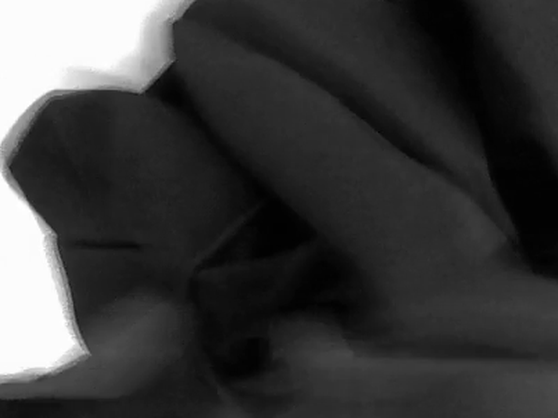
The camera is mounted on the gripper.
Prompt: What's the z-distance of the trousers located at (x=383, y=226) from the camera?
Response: That's 5.1 in.

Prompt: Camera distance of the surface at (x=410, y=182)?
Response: The depth is 5.2 in.

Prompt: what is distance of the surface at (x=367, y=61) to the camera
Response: That's 5.4 in.

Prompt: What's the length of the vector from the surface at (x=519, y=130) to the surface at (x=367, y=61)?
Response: I get 1.7 in.

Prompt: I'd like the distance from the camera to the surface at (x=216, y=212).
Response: Somewhere near 5.6 in.

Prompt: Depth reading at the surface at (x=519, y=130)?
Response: About 5.6 in from the camera.

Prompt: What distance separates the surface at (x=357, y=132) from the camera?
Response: The depth is 5.3 in.

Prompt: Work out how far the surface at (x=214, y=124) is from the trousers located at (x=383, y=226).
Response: Roughly 2.0 in in a straight line.

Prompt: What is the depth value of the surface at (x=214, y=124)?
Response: About 5.5 in.

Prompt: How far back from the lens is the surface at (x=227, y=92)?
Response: I'd estimate 5.5 in.

